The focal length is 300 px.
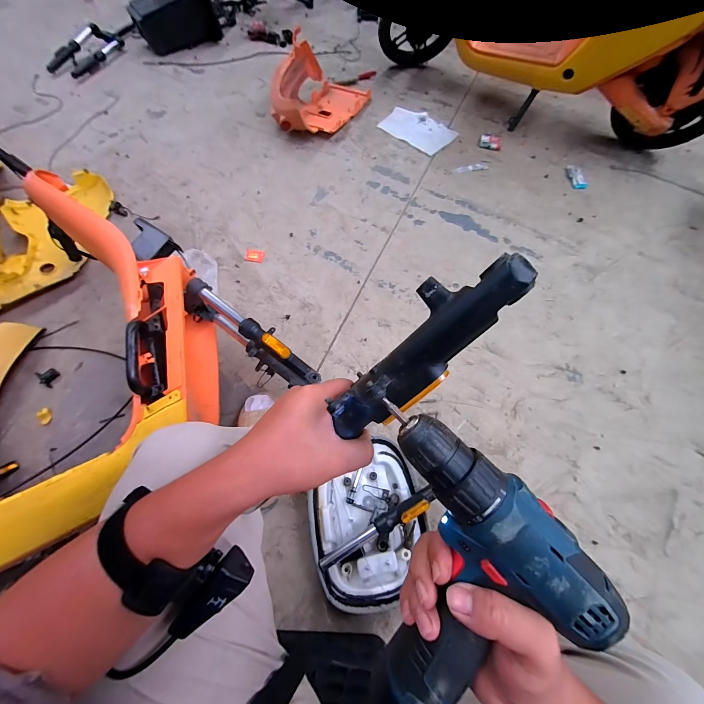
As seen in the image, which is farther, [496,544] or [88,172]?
[88,172]

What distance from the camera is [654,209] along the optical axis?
1160 millimetres

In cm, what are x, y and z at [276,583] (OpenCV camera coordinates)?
(-17.1, 52.1, 68.3)

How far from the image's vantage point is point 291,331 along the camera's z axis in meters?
0.941

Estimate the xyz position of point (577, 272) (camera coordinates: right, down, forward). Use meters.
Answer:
(0.786, -0.278, 1.061)

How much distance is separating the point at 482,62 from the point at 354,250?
1028 mm

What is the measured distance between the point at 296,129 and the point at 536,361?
4.265 feet

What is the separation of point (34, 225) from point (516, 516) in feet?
5.543

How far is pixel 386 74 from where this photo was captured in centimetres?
153.4

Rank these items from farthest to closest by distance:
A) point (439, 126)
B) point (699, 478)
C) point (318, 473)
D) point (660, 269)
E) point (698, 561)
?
1. point (439, 126)
2. point (660, 269)
3. point (699, 478)
4. point (698, 561)
5. point (318, 473)

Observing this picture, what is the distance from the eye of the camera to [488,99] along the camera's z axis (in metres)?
1.413

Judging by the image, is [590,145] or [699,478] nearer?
[699,478]

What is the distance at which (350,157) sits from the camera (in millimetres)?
1296

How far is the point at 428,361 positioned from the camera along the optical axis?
227mm

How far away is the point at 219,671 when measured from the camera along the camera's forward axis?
0.285 metres

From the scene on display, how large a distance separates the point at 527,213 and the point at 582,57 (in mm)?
566

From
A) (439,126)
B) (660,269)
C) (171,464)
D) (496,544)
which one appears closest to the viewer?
(496,544)

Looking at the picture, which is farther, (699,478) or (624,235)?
(624,235)

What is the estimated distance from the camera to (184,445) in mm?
333

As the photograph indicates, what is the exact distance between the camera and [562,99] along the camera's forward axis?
4.586ft

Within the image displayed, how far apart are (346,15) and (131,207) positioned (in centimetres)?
176.5

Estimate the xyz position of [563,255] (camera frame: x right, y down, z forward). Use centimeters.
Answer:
(76.2, -34.8, 109.1)

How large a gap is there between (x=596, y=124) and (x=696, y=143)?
0.379m
